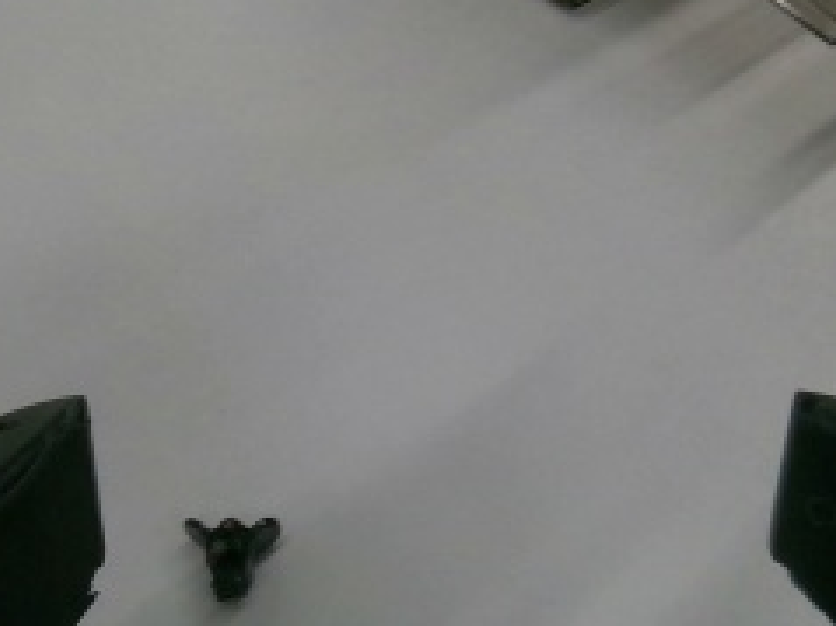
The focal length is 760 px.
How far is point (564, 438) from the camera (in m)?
0.153
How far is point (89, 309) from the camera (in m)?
0.161
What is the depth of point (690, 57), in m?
0.215
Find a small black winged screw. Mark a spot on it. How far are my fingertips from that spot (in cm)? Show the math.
Where the fingertips would meet: at (422, 432), depth: about 11.4 cm
Small black winged screw: at (229, 543), depth: about 13.1 cm
Ahead = object depth - fingertip depth = 13.1 - 11.4 = 1.7 cm
Right of the fingertips: about -3.2 cm
Down from the fingertips: about 2.1 cm
Total distance = sqrt(ahead^2 + right^2 + down^2) = sqrt(1.7^2 + (-3.2)^2 + 2.1^2) = 4.2 cm
